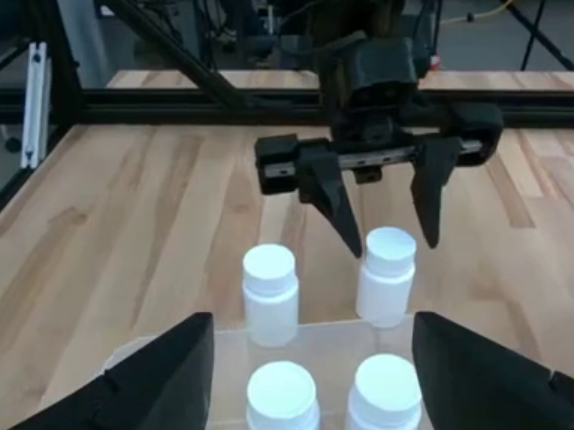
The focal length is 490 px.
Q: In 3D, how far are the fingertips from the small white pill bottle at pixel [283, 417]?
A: ~14.5 cm
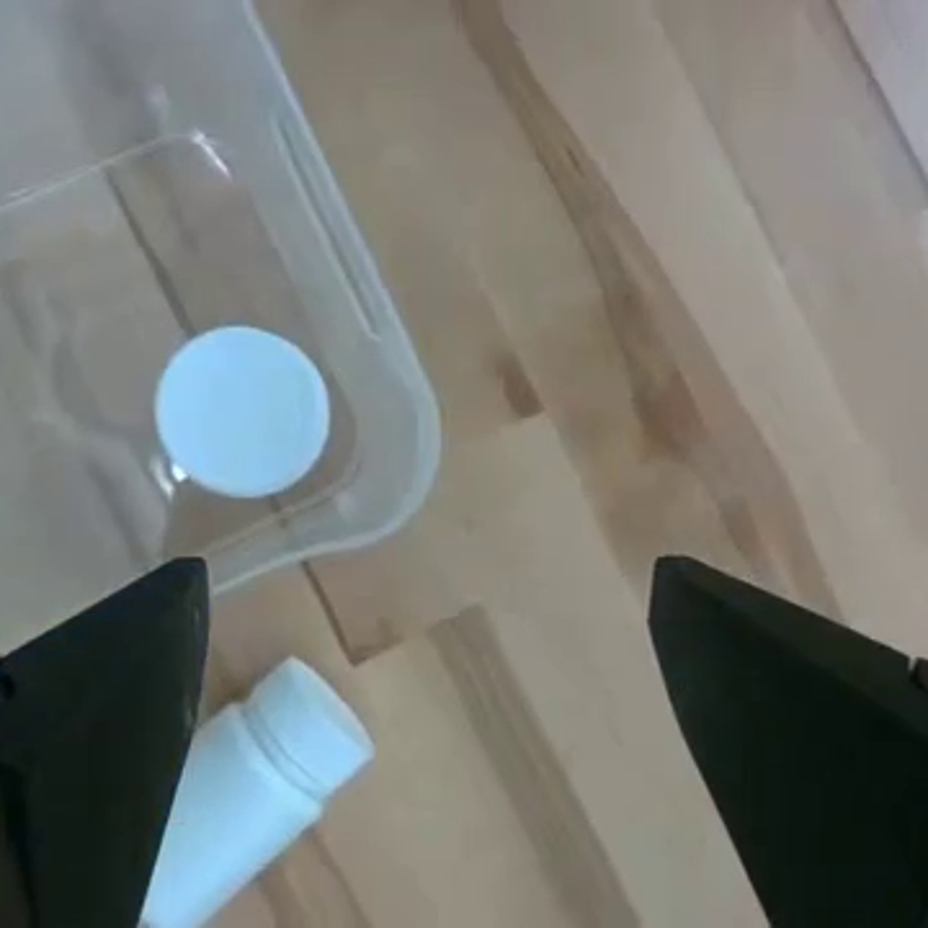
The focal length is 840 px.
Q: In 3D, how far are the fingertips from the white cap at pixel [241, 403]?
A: ~8.7 cm
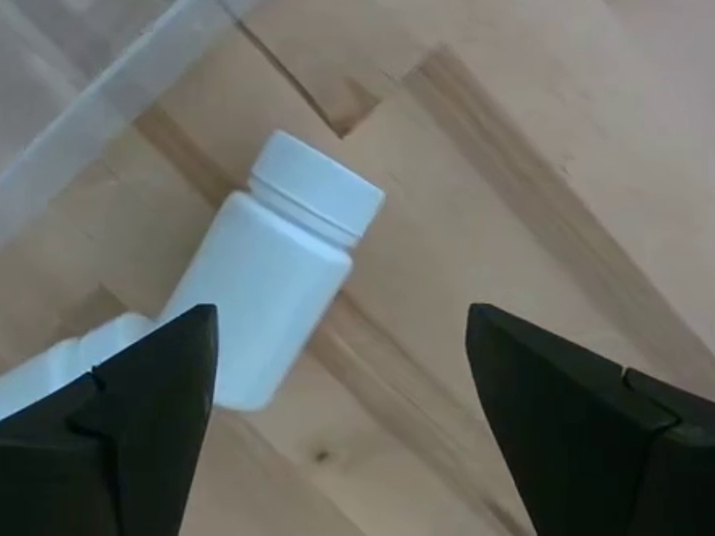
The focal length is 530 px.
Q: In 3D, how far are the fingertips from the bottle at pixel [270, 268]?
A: ~3.4 cm
